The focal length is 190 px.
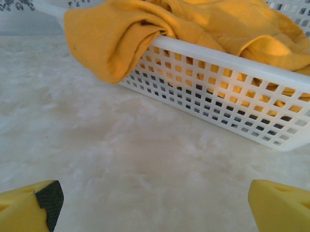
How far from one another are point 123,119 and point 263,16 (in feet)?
0.649

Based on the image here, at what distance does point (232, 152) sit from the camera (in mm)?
200

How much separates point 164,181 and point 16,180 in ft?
0.455

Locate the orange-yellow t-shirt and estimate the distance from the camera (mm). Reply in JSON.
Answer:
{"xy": [112, 40], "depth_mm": 144}

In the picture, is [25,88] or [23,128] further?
[25,88]

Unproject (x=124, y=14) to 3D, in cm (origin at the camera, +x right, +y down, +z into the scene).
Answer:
(-2.2, -7.5, 13.7)

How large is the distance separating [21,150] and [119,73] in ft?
0.448

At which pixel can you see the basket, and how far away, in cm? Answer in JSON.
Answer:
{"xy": [227, 92], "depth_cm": 16.0}

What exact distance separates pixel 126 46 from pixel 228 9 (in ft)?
0.416

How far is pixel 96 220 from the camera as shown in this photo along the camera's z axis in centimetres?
15.5

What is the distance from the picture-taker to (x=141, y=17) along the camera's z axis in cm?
13.5

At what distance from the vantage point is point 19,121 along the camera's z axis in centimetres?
22.8

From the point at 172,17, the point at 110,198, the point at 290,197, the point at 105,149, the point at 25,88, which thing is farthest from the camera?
the point at 25,88

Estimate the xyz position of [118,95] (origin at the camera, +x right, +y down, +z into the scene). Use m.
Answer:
(-0.051, -0.030, 0.260)

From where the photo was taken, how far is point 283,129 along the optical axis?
0.533ft

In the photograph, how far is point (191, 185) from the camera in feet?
0.575

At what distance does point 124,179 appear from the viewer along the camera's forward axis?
0.180 m

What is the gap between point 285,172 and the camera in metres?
0.184

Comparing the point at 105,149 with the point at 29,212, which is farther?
the point at 105,149
